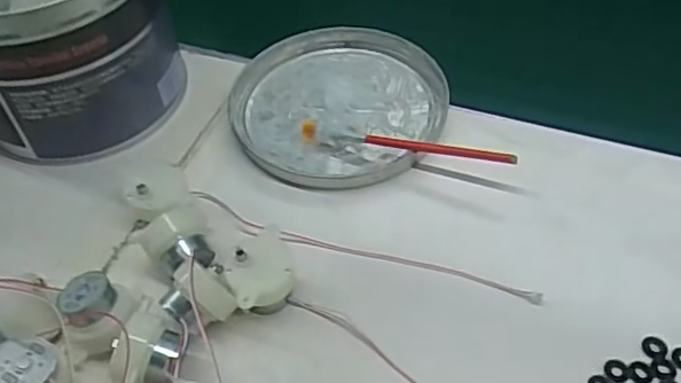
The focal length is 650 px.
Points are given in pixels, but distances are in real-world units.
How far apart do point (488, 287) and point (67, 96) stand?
9.58 inches

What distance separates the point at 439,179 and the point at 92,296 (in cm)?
18.5

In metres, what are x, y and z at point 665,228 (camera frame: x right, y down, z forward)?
(0.161, 0.018, 0.322)

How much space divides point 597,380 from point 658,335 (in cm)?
3.8

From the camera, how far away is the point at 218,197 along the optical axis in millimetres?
359

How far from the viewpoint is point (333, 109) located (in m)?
0.40

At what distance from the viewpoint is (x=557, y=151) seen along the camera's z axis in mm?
359

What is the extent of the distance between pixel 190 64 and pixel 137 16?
0.266 ft

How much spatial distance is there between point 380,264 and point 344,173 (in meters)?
0.07

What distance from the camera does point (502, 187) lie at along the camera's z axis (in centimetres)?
34.6

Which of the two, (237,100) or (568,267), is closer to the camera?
(568,267)

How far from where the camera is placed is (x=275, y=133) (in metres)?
0.39

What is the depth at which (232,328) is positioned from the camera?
0.31 metres

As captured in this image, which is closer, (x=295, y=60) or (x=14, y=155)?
(x=14, y=155)

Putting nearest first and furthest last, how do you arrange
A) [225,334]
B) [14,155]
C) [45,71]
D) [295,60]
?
[225,334] < [45,71] < [14,155] < [295,60]

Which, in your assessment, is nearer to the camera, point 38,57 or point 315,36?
point 38,57

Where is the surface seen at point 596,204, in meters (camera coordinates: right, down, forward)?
(0.131, 0.007, 0.333)

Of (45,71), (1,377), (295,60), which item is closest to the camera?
(1,377)

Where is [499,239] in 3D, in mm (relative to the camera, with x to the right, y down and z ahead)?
(80, 24, 330)

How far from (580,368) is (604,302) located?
1.43 inches

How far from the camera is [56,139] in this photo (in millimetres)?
384

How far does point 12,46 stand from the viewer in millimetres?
331

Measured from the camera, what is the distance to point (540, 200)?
0.34 meters
